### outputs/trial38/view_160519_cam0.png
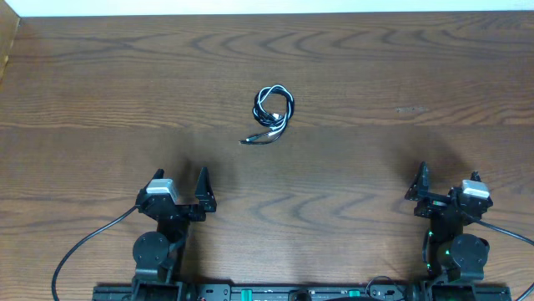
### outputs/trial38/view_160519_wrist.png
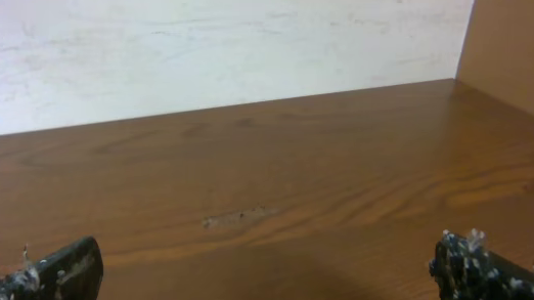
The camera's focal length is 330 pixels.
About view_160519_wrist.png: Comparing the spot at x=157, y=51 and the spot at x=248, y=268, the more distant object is the spot at x=157, y=51.
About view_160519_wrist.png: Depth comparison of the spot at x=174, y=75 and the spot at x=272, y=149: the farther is the spot at x=174, y=75.
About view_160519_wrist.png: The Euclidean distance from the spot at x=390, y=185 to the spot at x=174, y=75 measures 387 millimetres.
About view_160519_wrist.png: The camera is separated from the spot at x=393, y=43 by 624 millimetres.
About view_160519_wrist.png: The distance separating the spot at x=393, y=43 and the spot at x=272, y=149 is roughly 336 millimetres.
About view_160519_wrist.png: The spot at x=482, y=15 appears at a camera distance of 613 millimetres.
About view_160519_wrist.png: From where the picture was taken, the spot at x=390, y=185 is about 393 millimetres away.
